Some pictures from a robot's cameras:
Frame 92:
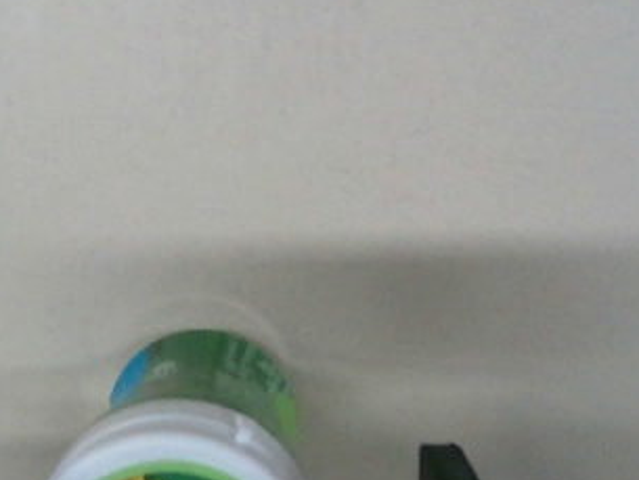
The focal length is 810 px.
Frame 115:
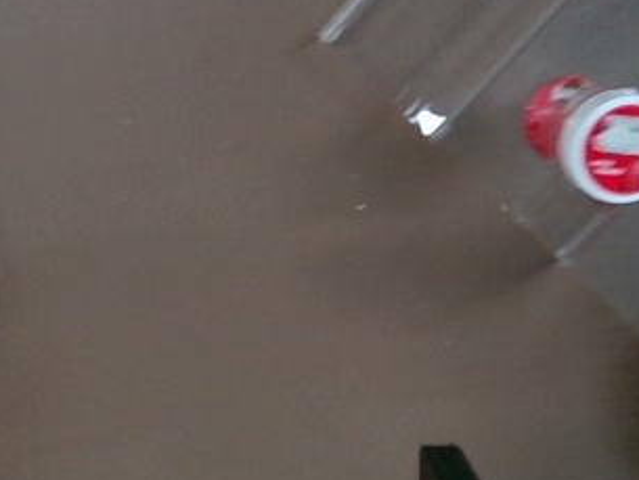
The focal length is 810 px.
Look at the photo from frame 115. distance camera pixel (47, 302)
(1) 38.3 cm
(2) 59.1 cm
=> (2) 59.1 cm
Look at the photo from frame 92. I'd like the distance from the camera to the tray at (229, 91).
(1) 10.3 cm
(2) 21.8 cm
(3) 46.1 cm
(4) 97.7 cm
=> (2) 21.8 cm
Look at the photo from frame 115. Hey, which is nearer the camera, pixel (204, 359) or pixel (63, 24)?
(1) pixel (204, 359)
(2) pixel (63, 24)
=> (2) pixel (63, 24)
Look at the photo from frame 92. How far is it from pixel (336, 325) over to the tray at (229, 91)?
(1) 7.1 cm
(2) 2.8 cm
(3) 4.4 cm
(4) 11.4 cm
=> (1) 7.1 cm
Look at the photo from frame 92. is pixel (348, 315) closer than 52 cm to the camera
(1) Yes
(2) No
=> (1) Yes
